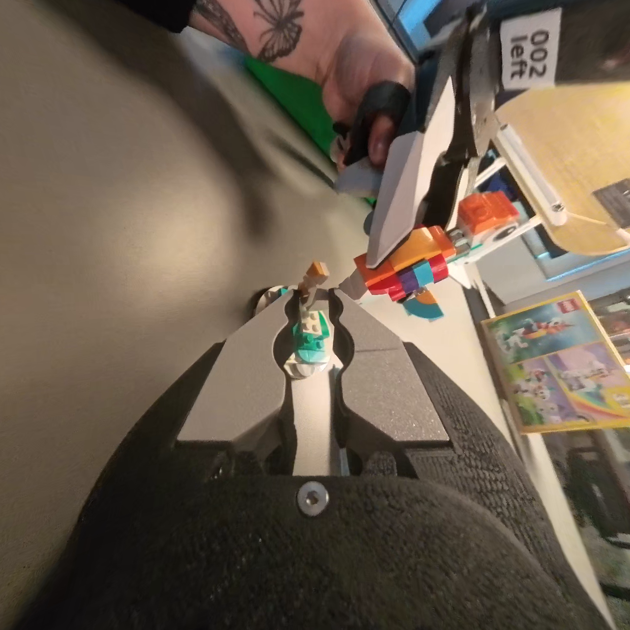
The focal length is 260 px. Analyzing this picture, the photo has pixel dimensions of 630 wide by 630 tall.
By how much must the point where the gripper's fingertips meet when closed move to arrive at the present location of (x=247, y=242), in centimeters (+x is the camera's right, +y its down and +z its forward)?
(-4.5, -3.6, 2.6)

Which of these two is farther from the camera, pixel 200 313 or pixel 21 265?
pixel 200 313

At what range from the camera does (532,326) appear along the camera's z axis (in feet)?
1.419

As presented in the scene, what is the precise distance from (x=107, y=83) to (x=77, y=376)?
169 mm

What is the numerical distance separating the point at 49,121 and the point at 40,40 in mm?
55

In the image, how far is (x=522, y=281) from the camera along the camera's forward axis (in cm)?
424.0

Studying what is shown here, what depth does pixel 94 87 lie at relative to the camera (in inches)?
5.75

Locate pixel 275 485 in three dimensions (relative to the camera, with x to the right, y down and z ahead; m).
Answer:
(-0.008, 0.033, 0.052)

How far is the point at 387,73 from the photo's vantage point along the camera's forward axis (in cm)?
15.5

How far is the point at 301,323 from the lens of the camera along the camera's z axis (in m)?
0.161

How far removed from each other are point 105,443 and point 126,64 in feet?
0.729

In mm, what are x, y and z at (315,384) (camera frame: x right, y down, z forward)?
(1, 45, 171)

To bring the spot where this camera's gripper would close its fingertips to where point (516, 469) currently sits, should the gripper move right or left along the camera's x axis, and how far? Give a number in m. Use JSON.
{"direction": "right", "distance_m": 0.045}

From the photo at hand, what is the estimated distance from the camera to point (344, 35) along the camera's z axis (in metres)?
0.179

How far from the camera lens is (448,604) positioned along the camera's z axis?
38mm

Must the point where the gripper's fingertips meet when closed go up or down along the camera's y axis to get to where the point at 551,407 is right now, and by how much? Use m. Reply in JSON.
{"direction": "down", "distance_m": 0.148}

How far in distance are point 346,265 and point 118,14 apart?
239mm

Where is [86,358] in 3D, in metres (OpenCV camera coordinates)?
(-0.087, 0.017, 0.101)

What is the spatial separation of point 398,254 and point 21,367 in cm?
15.4

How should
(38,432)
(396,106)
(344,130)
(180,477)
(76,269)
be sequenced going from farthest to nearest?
1. (344,130)
2. (396,106)
3. (76,269)
4. (38,432)
5. (180,477)

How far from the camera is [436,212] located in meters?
0.167

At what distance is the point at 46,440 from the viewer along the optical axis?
0.086m

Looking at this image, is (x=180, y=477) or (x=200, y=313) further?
(x=200, y=313)

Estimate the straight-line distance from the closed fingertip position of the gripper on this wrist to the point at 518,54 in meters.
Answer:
0.184

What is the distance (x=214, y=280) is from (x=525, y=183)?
50.8 centimetres

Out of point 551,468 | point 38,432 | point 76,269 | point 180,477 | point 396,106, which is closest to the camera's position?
point 180,477

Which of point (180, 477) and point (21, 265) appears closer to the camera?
point (180, 477)
